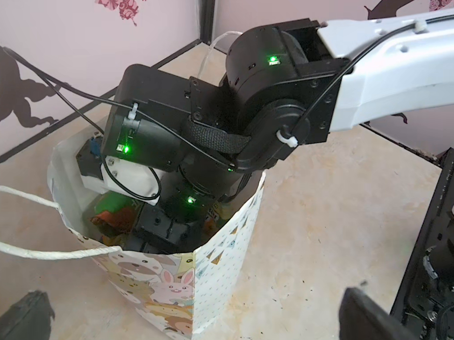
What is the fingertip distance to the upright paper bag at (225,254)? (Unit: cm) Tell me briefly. Approximately 20.6 cm.
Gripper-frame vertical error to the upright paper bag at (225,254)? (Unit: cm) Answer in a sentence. Move 13.6 cm down.
